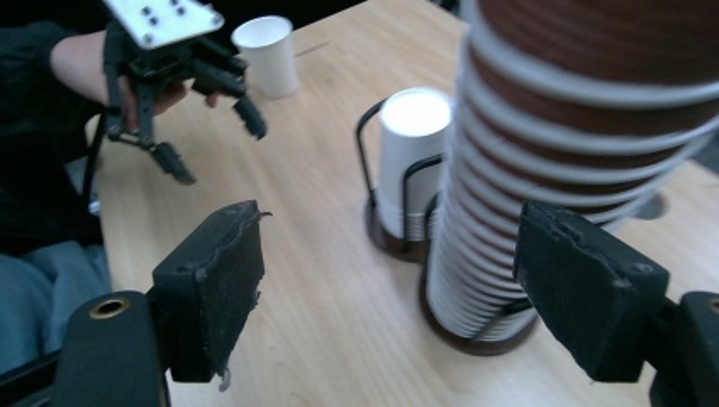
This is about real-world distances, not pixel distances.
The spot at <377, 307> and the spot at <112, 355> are 306mm apart.
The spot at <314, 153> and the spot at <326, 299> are 195mm apart.
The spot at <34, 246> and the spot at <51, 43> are 247mm apart.
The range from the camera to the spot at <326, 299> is 356mm.
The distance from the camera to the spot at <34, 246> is 432mm.
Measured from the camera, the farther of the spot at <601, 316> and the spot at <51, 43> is the spot at <51, 43>.
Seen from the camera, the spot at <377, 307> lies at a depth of 345mm.
